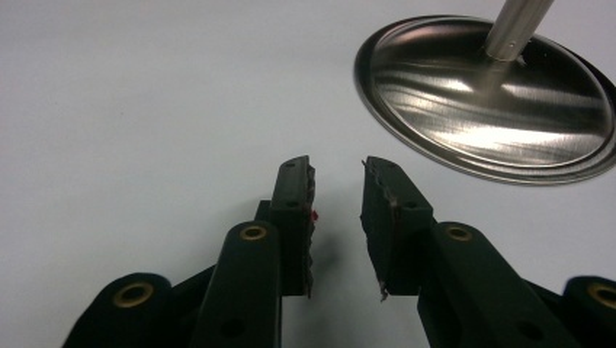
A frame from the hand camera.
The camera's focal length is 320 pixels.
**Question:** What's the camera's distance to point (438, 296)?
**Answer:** About 65 millimetres

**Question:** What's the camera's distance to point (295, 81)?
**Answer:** About 183 millimetres

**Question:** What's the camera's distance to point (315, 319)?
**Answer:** About 106 millimetres

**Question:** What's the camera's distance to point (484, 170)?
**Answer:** About 144 millimetres

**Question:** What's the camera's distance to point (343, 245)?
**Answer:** About 123 millimetres

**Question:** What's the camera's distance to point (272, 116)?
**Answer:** About 166 millimetres

